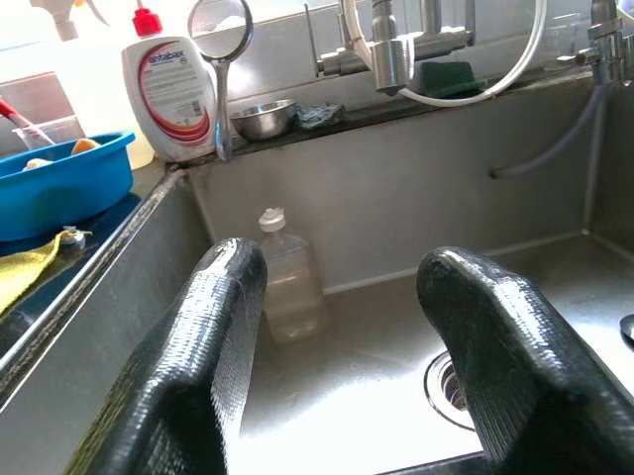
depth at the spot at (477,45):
512 millimetres
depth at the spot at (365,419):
398 millimetres
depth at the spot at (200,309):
64 millimetres
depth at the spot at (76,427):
198 millimetres
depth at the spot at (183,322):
61 millimetres
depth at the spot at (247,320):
78 millimetres
